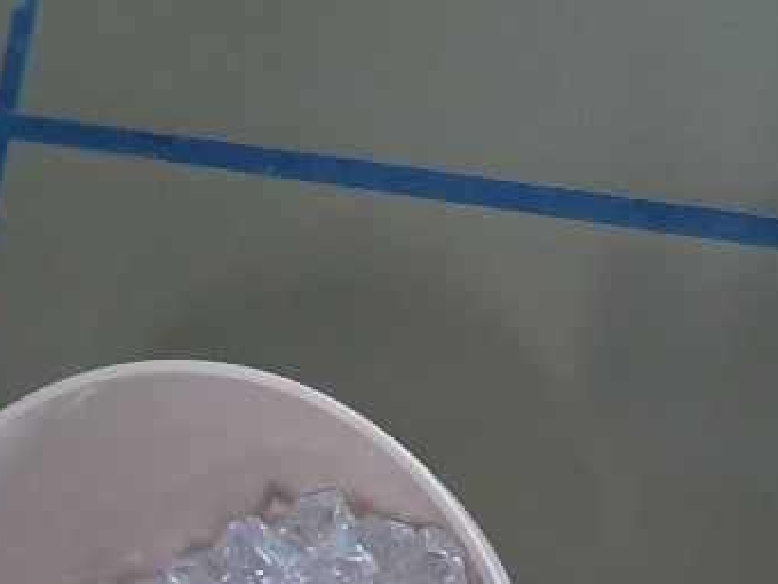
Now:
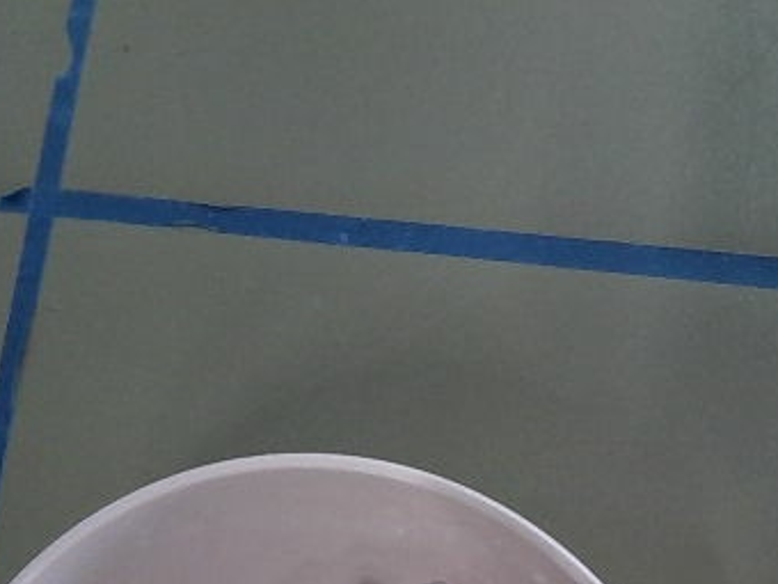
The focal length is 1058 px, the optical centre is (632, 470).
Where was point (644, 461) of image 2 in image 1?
[532, 387]
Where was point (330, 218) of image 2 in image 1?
[259, 150]
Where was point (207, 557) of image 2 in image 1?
[119, 452]
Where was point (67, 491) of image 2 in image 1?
[15, 393]
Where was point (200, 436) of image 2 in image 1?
[135, 348]
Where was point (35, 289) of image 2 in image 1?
out of view
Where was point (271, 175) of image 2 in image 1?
[207, 107]
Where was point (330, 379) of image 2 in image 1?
[253, 300]
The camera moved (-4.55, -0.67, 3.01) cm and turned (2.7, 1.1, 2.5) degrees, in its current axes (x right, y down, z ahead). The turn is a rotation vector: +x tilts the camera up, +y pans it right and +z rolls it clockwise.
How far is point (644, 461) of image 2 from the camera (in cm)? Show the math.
Same point in image 1: (532, 387)
Lens distortion: small
Without the rotation = (532, 387) rotated by (-2.7, -1.1, -2.5) degrees = (509, 442)
Parallax in x = 509 - 644 = -135 px
Pixels from centre = 509 - 632 = -123 px
Depth = (focal length × move right - pixels from centre × move ahead) / parallax = (1058 × (-4.55) - (-123) × 3.01) / (-135) = (-4813.9 - (-370.23)) / (-135) = -4443.67 / (-135) = 32.9 cm
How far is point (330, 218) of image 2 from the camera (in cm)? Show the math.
Same point in image 1: (259, 150)
Lens distortion: small
Without the rotation = (259, 150) rotated by (-2.7, -1.1, -2.5) degrees = (228, 218)
Parallax in x = 228 - 330 = -102 px
Pixels from centre = 228 - 632 = -404 px
Depth = (focal length × move right - pixels from centre × move ahead) / parallax = (1058 × (-4.55) - (-404) × 3.01) / (-102) = (-4813.9 - (-1216.04)) / (-102) = -3597.86 / (-102) = 35.3 cm
